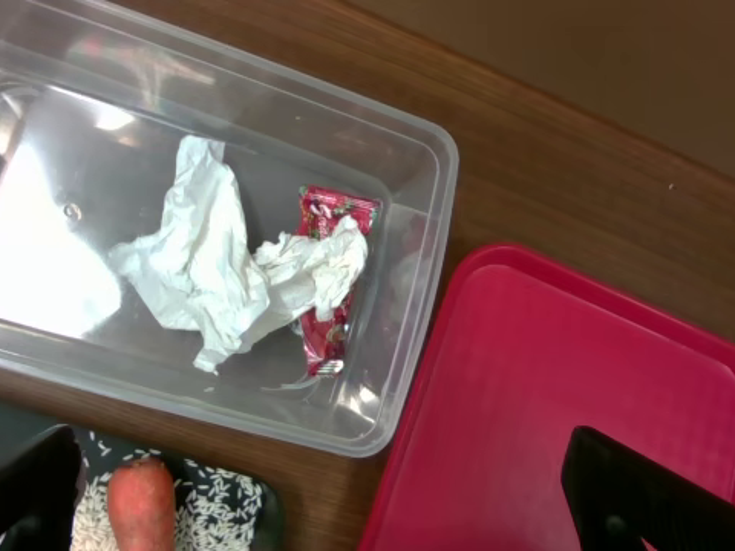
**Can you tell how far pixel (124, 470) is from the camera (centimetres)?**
~27.7 centimetres

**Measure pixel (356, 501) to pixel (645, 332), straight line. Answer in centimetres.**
~27.1 centimetres

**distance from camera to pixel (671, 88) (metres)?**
~0.397 metres

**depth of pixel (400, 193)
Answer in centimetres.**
~35.3 centimetres

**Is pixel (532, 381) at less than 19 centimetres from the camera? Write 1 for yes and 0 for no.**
0

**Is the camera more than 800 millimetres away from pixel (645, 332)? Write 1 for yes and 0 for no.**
0

